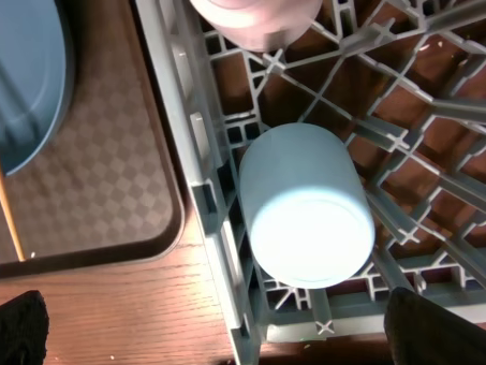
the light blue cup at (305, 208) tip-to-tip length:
104 millimetres.
